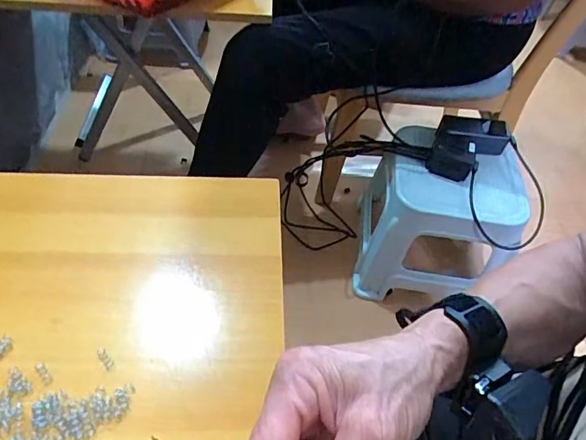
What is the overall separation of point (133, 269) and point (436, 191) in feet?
1.983

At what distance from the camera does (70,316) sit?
1.232 feet

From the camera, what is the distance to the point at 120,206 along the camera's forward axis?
0.455m

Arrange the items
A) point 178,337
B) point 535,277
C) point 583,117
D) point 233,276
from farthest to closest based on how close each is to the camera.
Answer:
1. point 583,117
2. point 233,276
3. point 178,337
4. point 535,277

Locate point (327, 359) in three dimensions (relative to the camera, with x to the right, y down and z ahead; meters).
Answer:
(0.017, 0.071, 0.232)

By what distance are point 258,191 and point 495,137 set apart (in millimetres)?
618

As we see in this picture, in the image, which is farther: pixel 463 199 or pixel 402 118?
pixel 402 118

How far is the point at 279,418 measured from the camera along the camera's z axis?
217mm

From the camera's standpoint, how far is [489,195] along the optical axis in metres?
0.844

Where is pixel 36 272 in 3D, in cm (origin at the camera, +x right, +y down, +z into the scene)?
(-22.4, 4.6, 39.9)

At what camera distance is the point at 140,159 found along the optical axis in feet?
4.273

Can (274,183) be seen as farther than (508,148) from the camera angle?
No

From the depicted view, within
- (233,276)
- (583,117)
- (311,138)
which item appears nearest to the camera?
(233,276)

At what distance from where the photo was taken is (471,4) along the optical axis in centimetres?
78.6

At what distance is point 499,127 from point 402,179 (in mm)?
252

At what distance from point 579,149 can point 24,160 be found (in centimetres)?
172.6

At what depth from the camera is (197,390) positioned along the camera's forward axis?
345 millimetres

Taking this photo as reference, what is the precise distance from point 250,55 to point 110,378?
697 millimetres

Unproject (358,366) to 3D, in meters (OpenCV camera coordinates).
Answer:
(0.033, 0.074, 0.229)

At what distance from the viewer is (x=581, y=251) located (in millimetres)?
341

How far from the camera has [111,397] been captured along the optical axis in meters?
0.334

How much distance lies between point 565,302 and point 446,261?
76.3cm

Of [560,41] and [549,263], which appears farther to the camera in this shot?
[560,41]
